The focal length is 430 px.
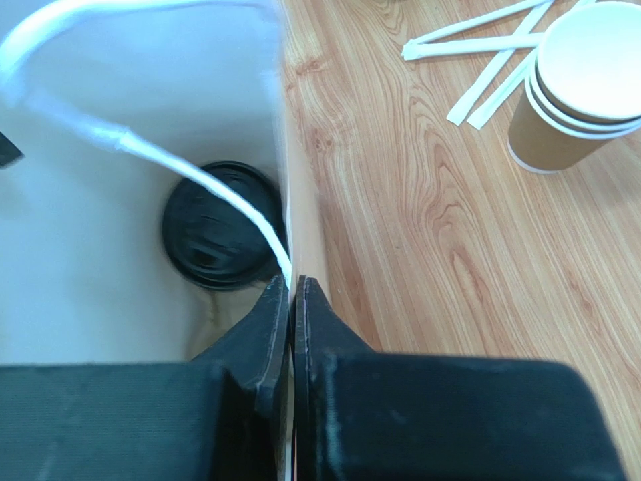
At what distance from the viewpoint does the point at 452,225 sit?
0.39m

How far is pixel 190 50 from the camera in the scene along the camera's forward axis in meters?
0.20

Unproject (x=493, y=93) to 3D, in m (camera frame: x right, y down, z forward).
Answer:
(0.164, -0.140, 0.419)

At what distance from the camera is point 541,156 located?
0.36 metres

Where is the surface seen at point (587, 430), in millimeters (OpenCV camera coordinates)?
(19, 14, 32)

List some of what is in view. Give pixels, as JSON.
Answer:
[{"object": "white handle", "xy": [121, 135]}]

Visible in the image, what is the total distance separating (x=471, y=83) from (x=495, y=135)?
0.06 metres

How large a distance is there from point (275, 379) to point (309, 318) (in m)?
0.04

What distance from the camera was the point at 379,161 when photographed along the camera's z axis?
416 millimetres

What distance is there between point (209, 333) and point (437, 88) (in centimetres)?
31.7

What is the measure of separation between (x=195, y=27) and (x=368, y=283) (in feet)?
0.85

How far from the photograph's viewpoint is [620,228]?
378mm

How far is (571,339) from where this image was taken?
0.36 metres

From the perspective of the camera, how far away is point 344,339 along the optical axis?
91 millimetres

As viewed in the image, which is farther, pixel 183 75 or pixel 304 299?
pixel 183 75

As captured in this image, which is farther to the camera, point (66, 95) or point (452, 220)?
point (452, 220)

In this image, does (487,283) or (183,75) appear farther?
(487,283)

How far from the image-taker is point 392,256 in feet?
1.28
